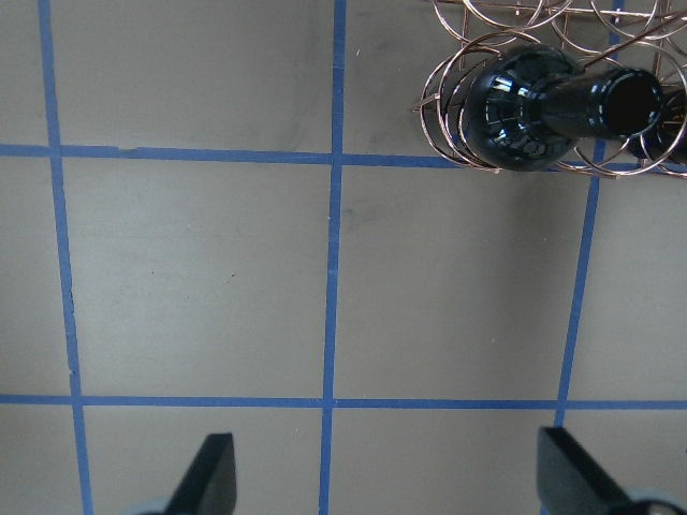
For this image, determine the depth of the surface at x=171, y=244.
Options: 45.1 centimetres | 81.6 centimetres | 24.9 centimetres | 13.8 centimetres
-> 45.1 centimetres
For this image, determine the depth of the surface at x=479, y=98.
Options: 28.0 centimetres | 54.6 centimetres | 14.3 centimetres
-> 28.0 centimetres
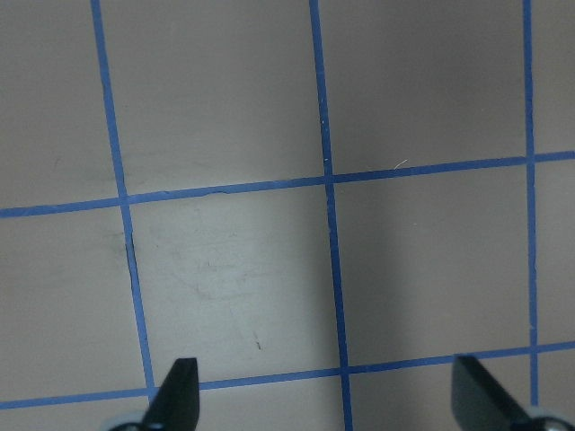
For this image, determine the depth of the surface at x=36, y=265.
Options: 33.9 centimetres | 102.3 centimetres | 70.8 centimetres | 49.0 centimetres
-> 49.0 centimetres
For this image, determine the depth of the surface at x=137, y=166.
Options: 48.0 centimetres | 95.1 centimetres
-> 48.0 centimetres
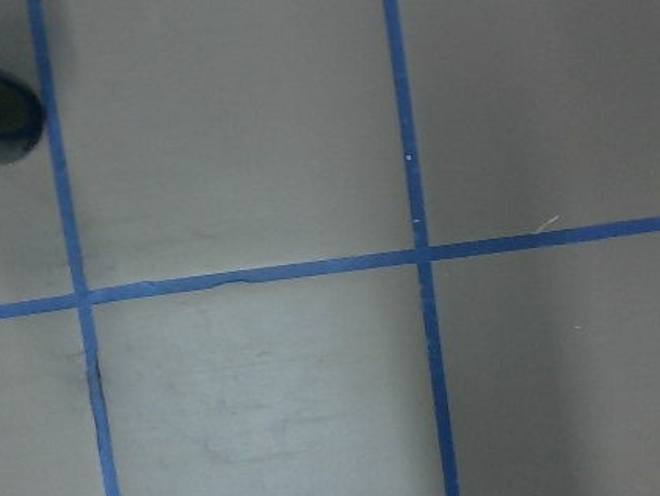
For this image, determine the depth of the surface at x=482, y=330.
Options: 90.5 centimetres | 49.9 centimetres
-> 49.9 centimetres
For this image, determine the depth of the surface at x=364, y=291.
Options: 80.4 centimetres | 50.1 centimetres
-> 50.1 centimetres
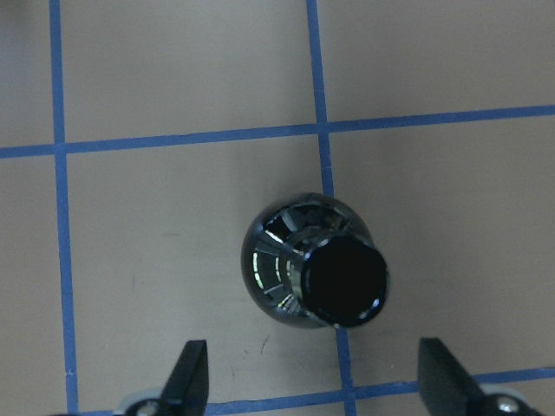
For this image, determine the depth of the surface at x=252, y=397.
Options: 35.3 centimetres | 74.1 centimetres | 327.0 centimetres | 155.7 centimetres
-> 35.3 centimetres
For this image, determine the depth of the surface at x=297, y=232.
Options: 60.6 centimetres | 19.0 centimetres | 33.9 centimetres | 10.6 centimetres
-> 19.0 centimetres
